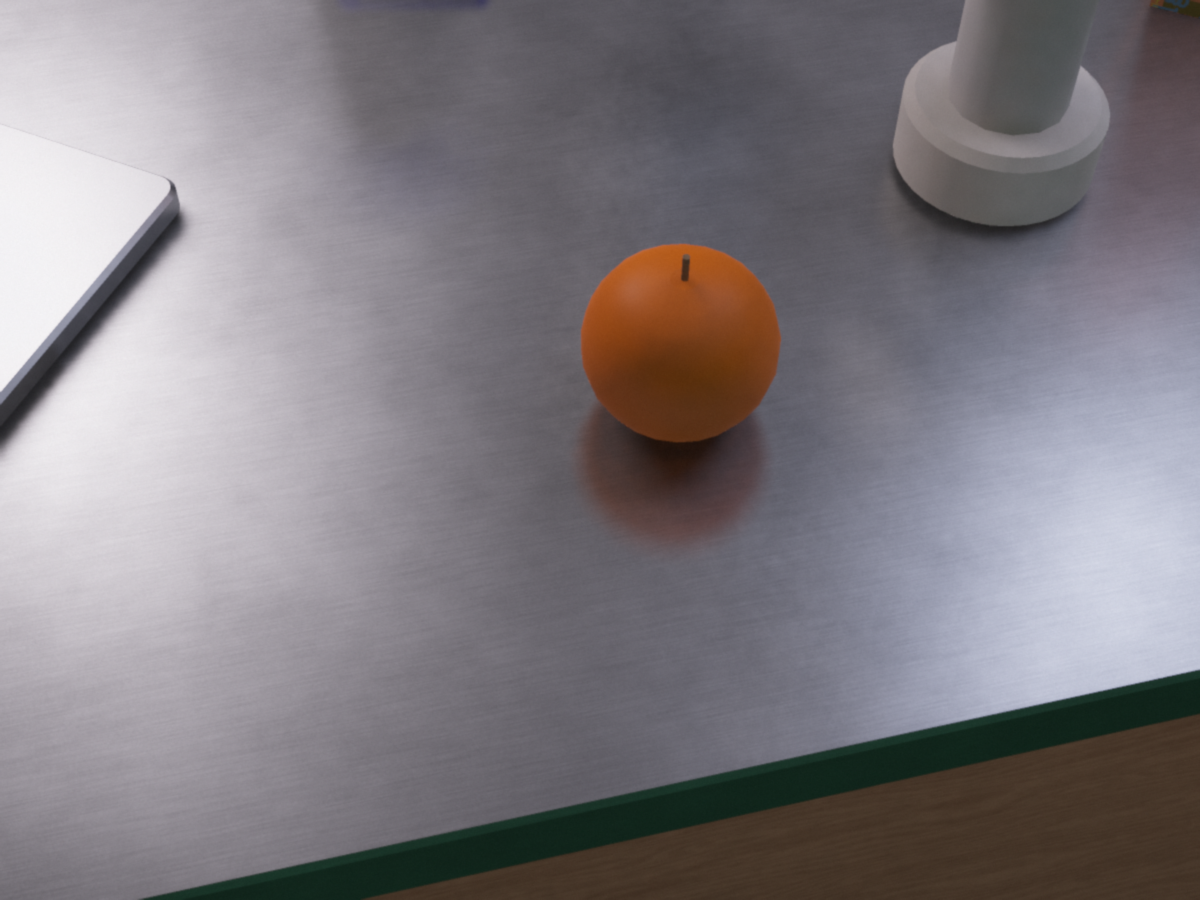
Farther one, point (769, 349) or point (403, 184)?
Point (403, 184).

distance from camera to point (188, 877)?
502 mm.

Compare the depth of point (239, 196) and point (648, 258); which is closer to the camera?
Point (648, 258).

Straight-line distance, point (995, 104) to point (769, 349)?
148 mm.

Point (995, 104) — depth?
642 mm.

